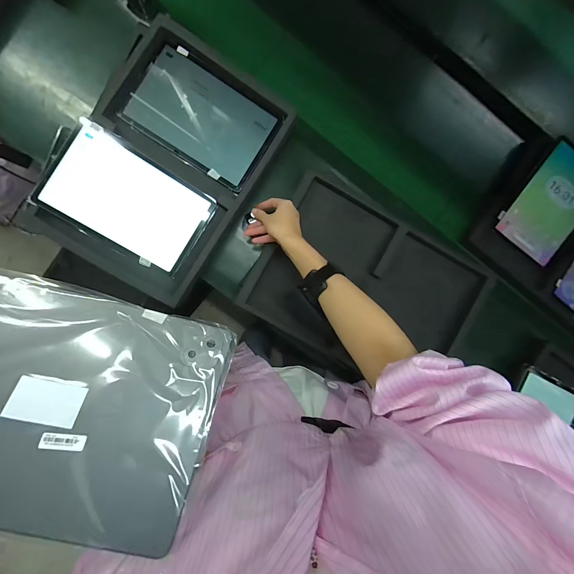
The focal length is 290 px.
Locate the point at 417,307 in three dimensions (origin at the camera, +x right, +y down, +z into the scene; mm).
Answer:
(264, 41, 586)

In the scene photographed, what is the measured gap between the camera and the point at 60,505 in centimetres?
20.0

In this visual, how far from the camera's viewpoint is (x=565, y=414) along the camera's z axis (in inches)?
27.47

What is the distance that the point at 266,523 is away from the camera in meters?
0.199

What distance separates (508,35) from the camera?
1076 mm

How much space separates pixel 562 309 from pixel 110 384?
0.941 metres

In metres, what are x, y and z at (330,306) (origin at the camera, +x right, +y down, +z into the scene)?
(0.059, 0.027, 0.398)

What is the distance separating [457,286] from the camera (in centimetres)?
57.4

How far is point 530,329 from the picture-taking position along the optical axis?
0.673 m

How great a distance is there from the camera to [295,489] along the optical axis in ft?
0.750

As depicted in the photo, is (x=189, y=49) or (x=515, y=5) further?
(x=515, y=5)

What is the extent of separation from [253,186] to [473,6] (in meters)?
1.361

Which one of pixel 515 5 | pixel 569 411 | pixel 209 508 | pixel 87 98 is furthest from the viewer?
pixel 515 5

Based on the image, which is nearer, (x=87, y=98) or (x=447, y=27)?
(x=87, y=98)

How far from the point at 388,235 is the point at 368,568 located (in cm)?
51.4

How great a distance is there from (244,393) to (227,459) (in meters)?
0.184

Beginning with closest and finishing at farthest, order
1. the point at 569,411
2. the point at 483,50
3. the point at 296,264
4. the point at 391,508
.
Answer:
the point at 391,508
the point at 296,264
the point at 569,411
the point at 483,50

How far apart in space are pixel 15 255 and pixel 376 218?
1564mm

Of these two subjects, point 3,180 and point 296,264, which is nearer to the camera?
point 296,264

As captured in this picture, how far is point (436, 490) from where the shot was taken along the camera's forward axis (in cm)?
19.6

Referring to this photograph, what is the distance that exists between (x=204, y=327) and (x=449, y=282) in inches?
19.92

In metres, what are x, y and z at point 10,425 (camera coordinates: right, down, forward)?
(-0.204, 0.102, 0.214)

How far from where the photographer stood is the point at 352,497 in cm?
20.2
